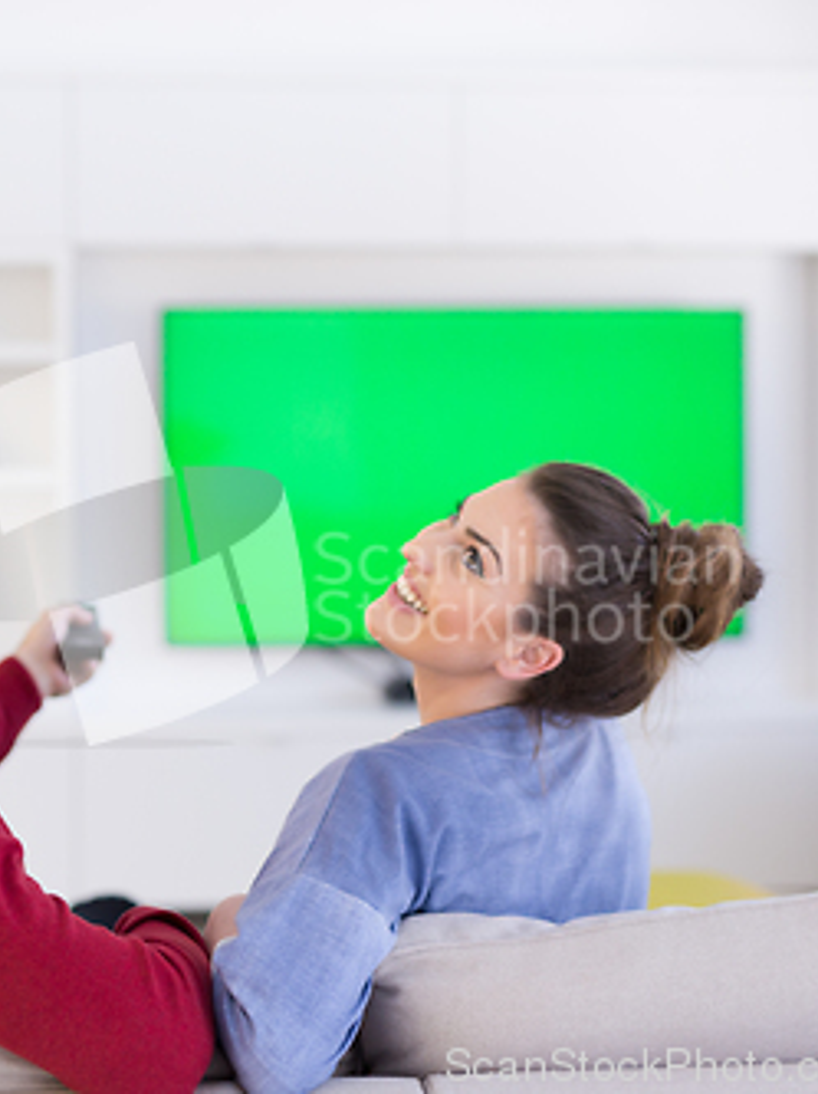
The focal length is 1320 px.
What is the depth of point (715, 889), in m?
2.03
